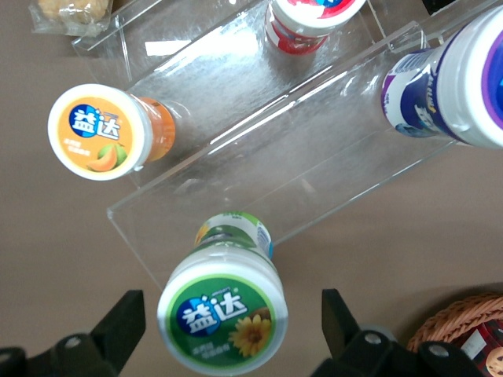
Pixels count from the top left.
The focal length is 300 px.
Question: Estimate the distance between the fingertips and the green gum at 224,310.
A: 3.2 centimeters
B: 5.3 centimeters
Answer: A: 3.2 centimeters

